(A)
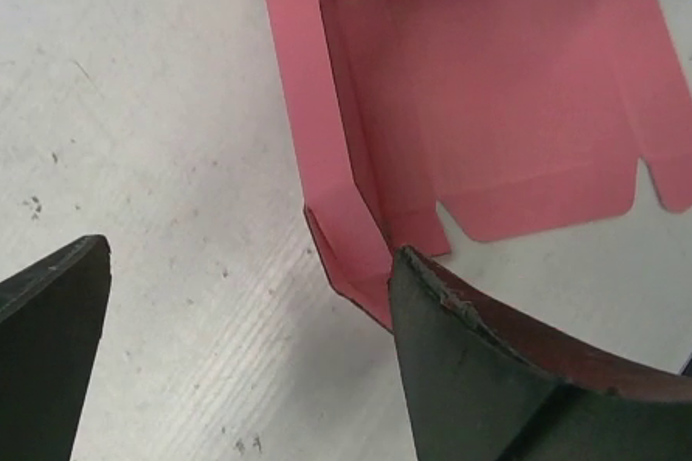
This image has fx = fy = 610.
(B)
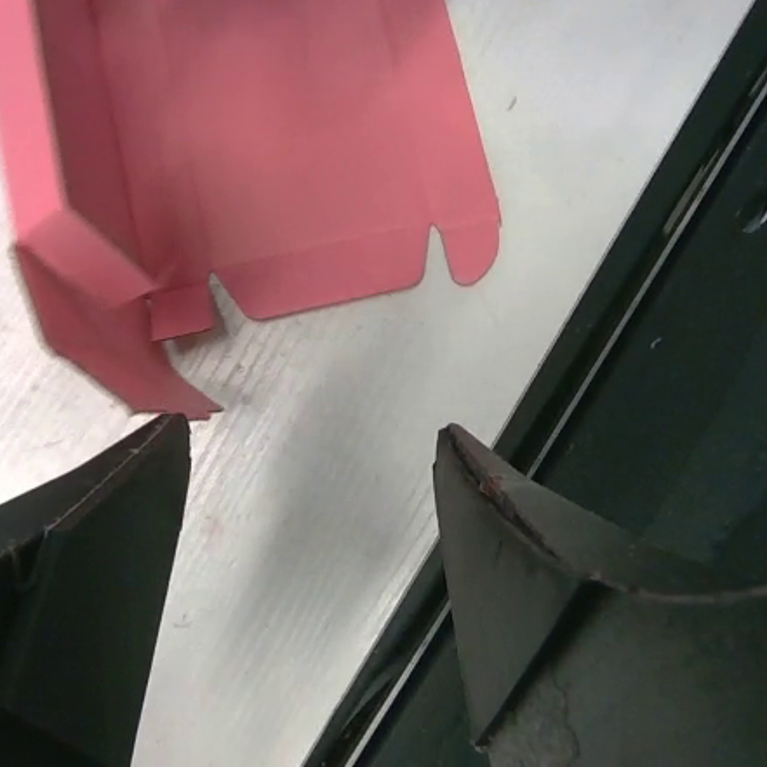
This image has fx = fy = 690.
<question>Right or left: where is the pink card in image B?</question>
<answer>Left</answer>
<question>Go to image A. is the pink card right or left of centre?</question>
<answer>Right</answer>
